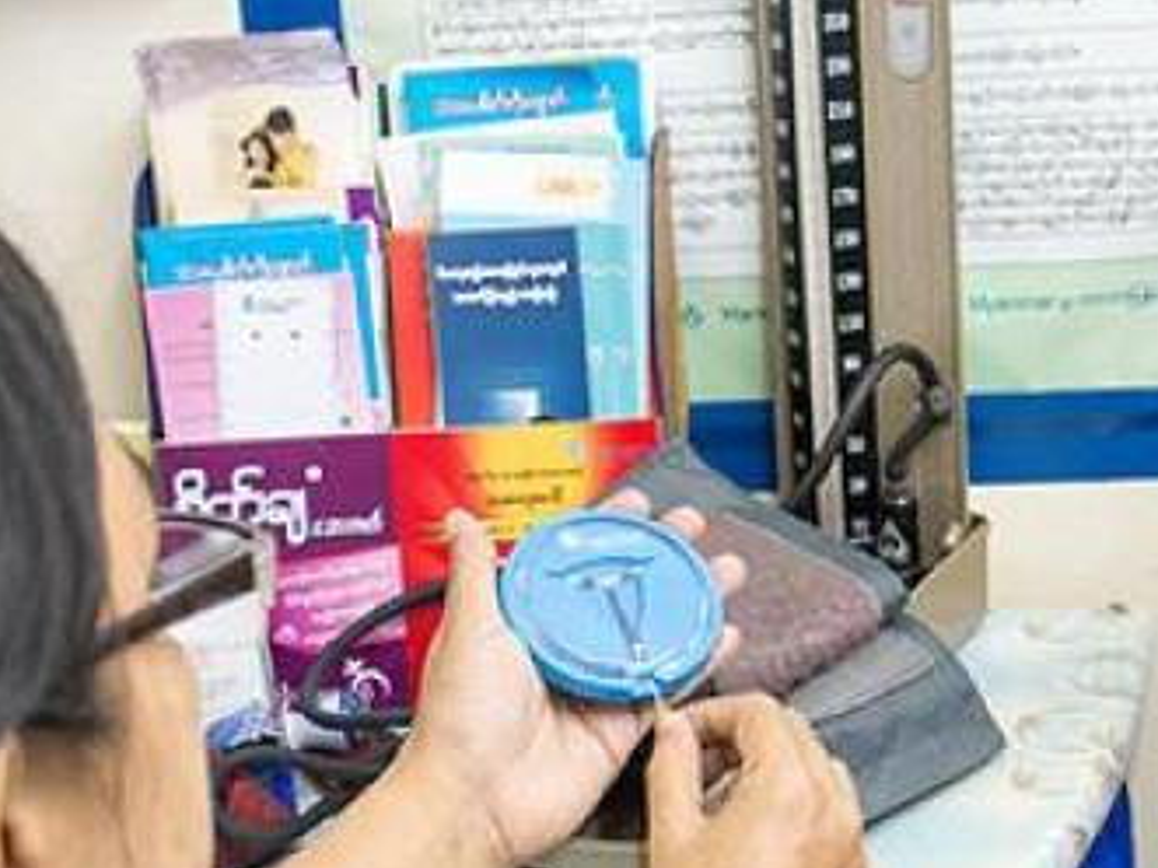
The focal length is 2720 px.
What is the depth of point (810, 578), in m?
1.353
